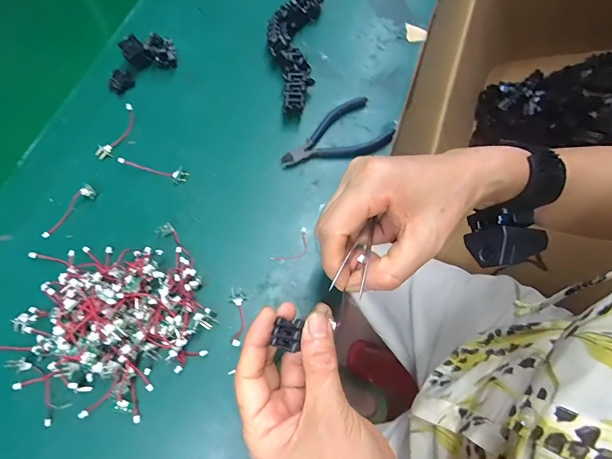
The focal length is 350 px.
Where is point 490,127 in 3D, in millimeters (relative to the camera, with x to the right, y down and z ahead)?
(471, -261, 937)

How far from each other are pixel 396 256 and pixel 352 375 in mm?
795

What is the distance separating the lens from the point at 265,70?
16.08 inches

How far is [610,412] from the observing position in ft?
0.64

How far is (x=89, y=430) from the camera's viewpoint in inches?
10.15

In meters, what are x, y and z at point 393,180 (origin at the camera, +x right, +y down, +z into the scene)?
(0.051, -0.029, 0.213)

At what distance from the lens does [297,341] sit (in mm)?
223

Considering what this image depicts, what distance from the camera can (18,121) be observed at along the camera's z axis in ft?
3.49

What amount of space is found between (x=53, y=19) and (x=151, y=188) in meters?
1.12

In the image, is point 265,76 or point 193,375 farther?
point 265,76

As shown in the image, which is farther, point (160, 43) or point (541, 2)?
point (541, 2)

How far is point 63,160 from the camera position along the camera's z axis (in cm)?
34.8

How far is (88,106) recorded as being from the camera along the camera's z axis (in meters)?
0.38

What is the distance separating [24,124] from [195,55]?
3.334 ft

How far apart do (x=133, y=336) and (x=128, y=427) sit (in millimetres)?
68

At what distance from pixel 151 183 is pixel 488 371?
38.5cm

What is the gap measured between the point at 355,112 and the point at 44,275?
0.35 metres

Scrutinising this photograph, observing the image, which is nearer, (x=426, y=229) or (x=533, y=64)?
(x=426, y=229)

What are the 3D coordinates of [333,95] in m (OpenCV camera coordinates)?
(0.030, -0.150, 0.398)

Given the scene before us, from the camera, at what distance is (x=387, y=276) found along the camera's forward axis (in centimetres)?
22.3

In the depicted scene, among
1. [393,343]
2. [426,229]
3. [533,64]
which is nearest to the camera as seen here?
[426,229]

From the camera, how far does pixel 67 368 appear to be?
10.09 inches

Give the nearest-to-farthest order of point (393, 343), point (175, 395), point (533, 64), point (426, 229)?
point (426, 229) → point (175, 395) → point (393, 343) → point (533, 64)
